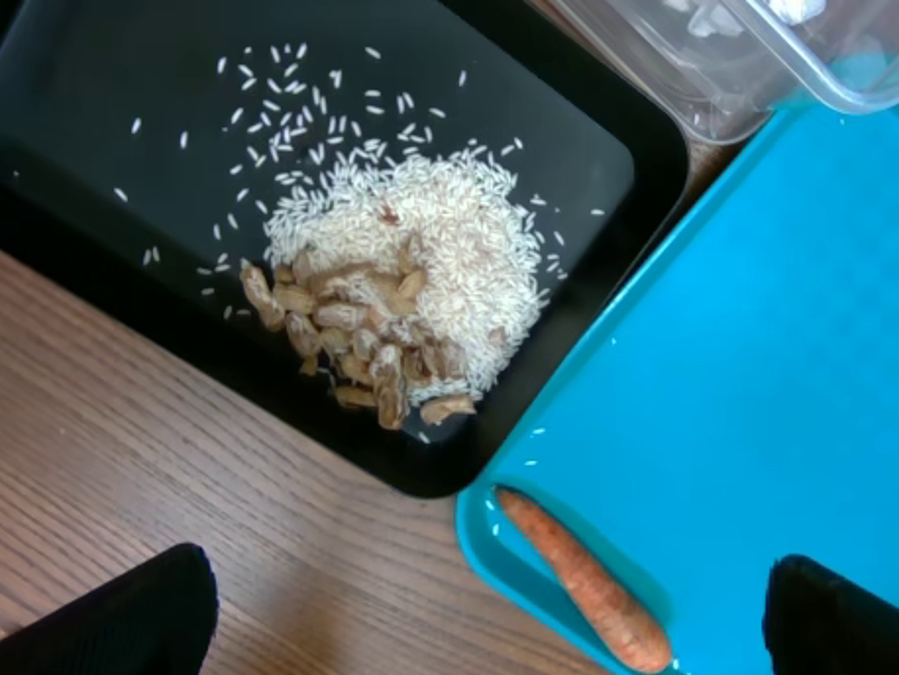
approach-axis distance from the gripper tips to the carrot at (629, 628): 6 inches.
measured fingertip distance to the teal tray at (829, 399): 11 inches.
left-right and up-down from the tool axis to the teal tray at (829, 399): Move the gripper 7 inches right and 3 inches down.
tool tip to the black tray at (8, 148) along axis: 8 inches.
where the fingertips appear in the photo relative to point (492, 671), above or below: Above.
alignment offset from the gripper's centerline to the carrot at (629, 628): 3 inches right, 7 inches down.
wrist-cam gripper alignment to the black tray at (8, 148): 8 inches left, 1 inch up.
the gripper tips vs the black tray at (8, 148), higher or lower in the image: Lower.
